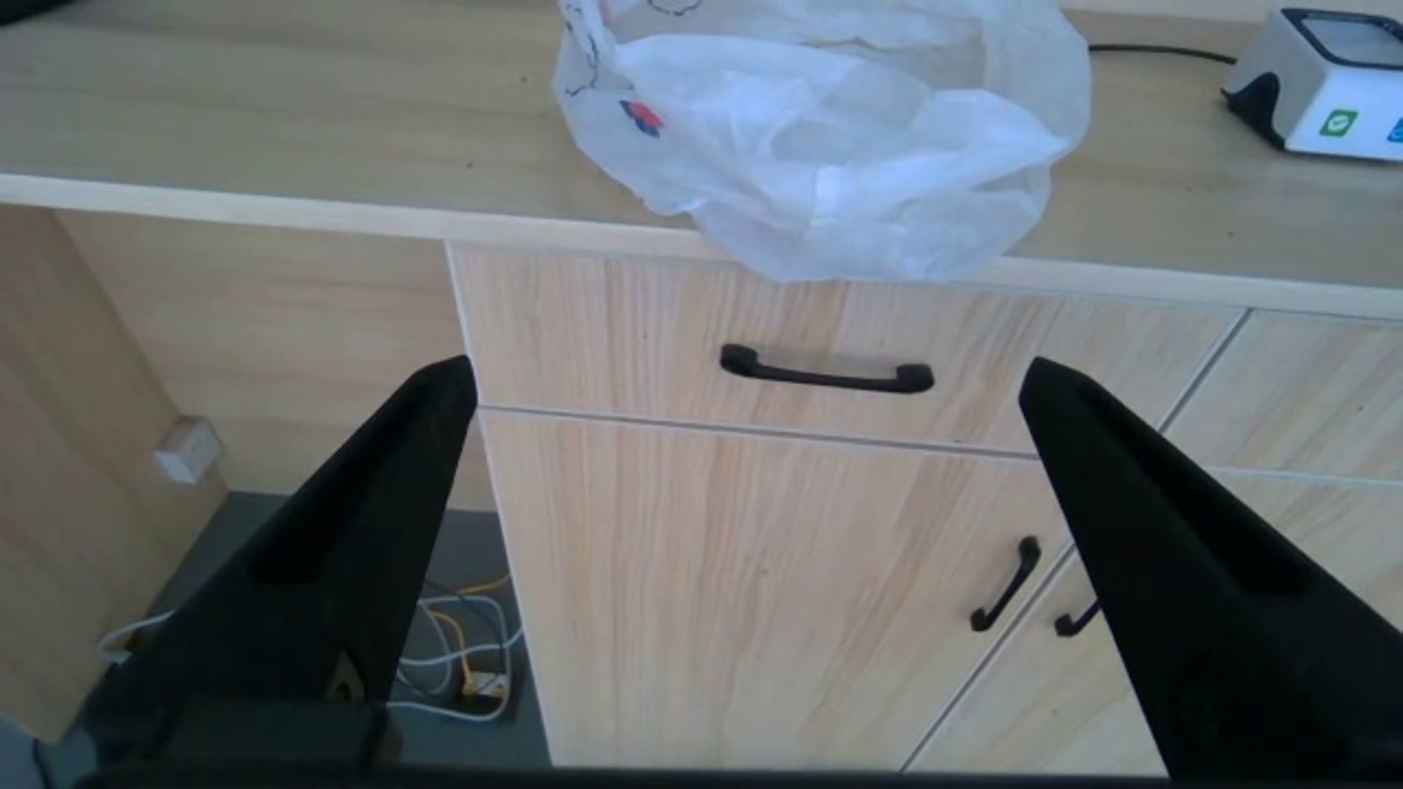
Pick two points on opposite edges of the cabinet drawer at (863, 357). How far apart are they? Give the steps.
Actual span ≈ 43.3 cm
Edge pixels: (470, 324), (1184, 385)
Apparent span = √((1184 - 470)² + (385 - 324)²) = 717 px
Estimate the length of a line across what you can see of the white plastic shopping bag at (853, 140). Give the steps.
Actual span ≈ 23.7 cm
Edge pixels: (577, 140), (1077, 140)
Apparent span = 1077 - 577 = 500 px
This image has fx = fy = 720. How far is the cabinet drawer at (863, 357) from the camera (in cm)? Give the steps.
Distance from the camera = focal length · actual span / apparent span = 720 · 43.3 / 717 = 43.5 cm
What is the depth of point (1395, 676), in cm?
6.9
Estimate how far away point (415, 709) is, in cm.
107.8
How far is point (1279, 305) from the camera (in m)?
0.384
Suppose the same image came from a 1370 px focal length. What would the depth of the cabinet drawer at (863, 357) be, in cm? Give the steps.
Distance from the camera = focal length · actual span / apparent span = 1370 · 43.3 / 717 = 82.7 cm
